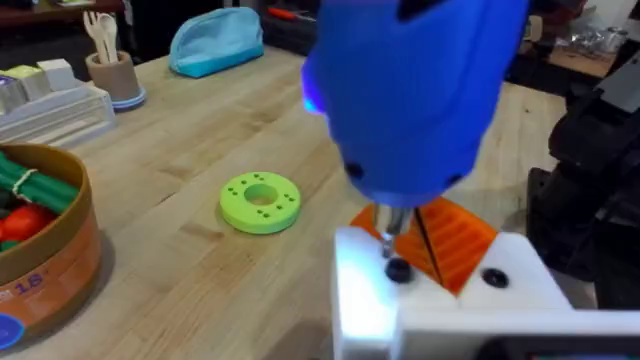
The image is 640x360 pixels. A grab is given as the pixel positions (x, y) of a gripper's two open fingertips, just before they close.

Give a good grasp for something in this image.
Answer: [[260, 204], [283, 244]]

